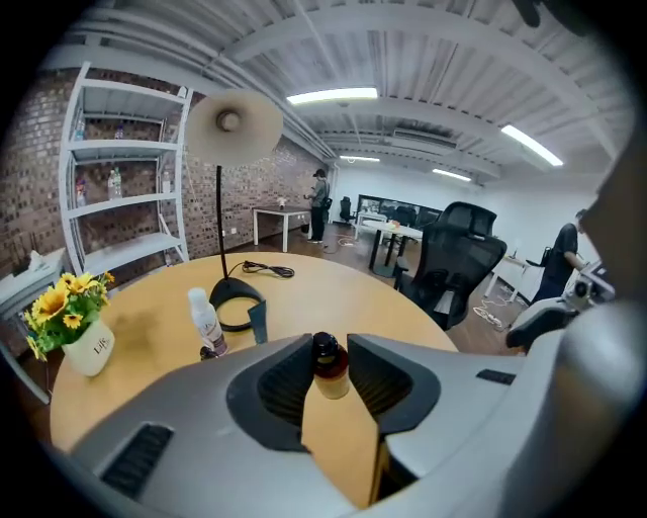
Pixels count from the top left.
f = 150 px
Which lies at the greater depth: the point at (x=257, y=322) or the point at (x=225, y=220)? point at (x=225, y=220)
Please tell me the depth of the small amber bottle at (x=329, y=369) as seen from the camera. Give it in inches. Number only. 3.9
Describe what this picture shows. A gripper holds a small brown bottle over a round wooden table with a lamp, a white bottle and a vase of yellow flowers, in a workspace with brick walls, shelves, office chairs and people in the background.
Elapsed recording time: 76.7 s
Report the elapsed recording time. 76.7 s
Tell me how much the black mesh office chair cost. The photo can't show what the chair cost.
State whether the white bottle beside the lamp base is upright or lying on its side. Upright
